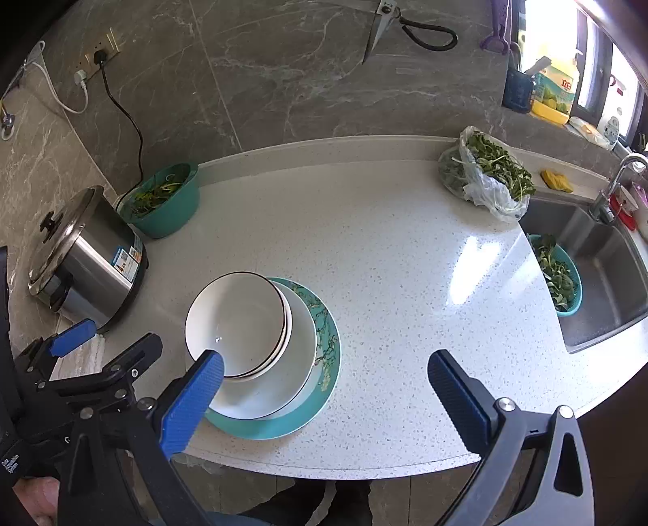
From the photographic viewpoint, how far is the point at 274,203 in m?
0.422

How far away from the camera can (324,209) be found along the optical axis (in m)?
0.393

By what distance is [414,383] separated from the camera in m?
0.247

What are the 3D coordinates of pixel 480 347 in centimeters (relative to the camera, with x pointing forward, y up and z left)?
(25.2, -8.4, -19.0)

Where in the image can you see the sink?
(608, 275)

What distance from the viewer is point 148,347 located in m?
0.164

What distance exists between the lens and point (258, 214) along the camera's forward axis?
41.3cm

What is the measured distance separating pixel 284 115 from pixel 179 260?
337mm

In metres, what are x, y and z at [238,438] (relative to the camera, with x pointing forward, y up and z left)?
(0.240, -0.193, 0.104)

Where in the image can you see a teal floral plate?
(328,344)

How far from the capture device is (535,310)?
0.837 feet

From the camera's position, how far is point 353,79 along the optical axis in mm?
320

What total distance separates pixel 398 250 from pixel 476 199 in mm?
154

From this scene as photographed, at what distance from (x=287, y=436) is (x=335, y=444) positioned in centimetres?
5.4

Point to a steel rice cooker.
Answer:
(85,259)

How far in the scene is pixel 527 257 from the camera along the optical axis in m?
0.294

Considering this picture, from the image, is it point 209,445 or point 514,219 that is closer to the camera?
point 209,445

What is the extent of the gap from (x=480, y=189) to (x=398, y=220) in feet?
0.465

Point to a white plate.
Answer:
(300, 348)

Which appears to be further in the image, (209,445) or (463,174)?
(463,174)
